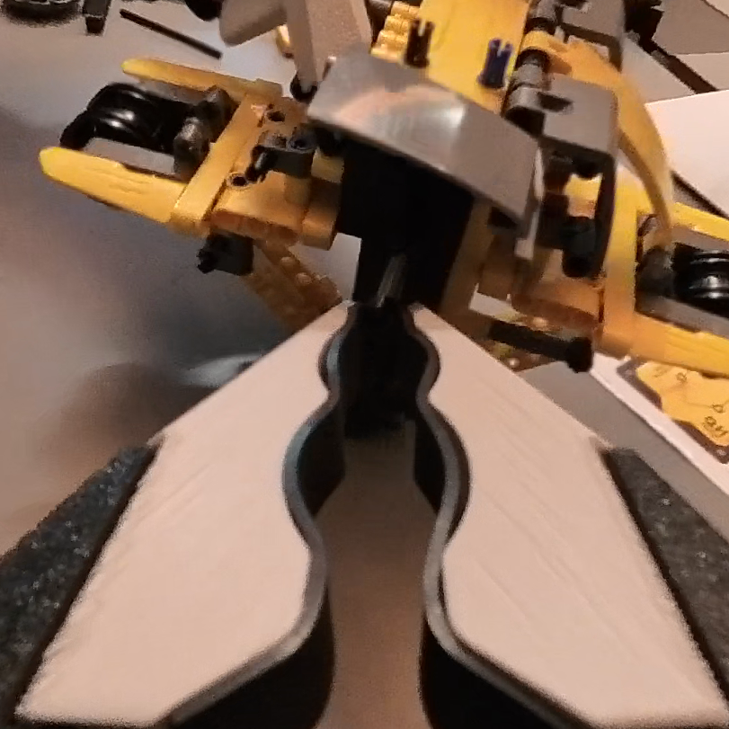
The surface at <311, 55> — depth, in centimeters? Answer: 17.7 centimeters
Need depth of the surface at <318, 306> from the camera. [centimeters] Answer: 21.4 centimeters
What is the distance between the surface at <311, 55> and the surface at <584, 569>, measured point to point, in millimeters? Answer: 143 millimeters
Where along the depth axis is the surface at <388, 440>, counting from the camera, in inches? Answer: 9.2 inches
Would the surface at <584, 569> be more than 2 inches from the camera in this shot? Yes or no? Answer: yes
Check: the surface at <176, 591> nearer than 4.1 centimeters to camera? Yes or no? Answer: no
